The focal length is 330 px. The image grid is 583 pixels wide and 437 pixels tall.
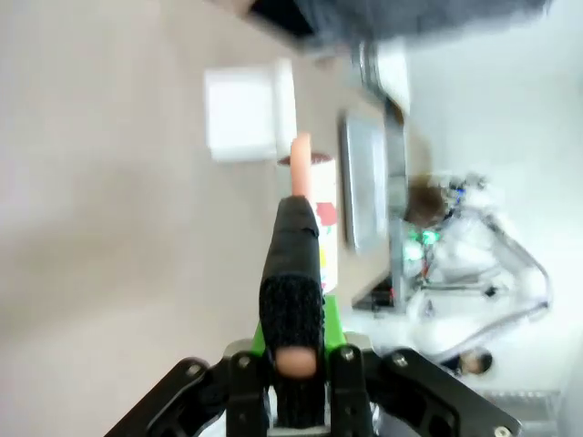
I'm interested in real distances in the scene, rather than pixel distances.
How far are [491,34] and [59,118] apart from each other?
3.793m

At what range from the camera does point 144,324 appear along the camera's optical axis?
1.053 ft

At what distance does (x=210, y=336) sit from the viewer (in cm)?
41.1

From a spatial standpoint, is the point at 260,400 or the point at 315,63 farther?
the point at 315,63

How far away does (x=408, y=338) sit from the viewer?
0.964m

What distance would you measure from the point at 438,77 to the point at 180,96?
410.0 centimetres

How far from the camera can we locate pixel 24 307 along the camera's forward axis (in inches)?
8.10

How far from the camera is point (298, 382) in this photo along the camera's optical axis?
0.347 ft

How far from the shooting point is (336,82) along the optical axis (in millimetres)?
755

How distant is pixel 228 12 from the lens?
0.410 meters

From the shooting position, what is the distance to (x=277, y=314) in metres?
0.104

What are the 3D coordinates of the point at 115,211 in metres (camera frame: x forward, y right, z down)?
(0.292, -0.181, -0.024)

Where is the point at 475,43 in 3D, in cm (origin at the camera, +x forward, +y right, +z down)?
(280.0, 193.6, -210.5)

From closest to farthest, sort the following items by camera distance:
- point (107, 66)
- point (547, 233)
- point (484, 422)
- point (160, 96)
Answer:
point (484, 422), point (107, 66), point (160, 96), point (547, 233)

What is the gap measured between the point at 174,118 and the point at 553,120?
4064 mm

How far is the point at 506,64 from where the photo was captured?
2.850 metres

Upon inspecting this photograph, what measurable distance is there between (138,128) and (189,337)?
25.1 centimetres

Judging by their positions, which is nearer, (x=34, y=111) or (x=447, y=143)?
(x=34, y=111)

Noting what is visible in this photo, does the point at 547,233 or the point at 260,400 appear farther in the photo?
the point at 547,233

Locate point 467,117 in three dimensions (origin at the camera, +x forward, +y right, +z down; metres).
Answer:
(3.384, 2.017, -1.400)

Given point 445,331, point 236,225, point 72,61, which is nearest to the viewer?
point 72,61

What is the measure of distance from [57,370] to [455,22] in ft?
2.992

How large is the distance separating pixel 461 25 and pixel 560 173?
338.0 cm
